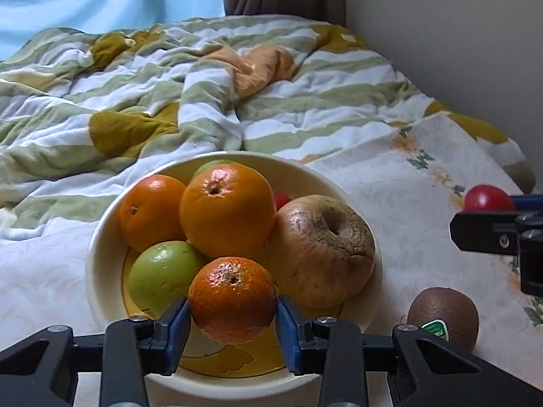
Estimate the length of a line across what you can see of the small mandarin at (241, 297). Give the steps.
Real size: about 3.1 cm
Endpoints: (190, 314), (275, 287)
Apparent size = sqrt((275 - 190)^2 + (314 - 287)^2) = 89 px
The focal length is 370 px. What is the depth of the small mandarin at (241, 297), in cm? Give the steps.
Distance from the camera = focal length * real size / apparent size = 370 * 3.1 / 89 = 12.9 cm
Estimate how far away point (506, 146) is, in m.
0.505
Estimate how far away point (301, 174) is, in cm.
28.8
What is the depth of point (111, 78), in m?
0.835
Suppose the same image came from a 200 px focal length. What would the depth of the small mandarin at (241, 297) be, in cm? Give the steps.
Distance from the camera = focal length * real size / apparent size = 200 * 3.1 / 89 = 7.0 cm
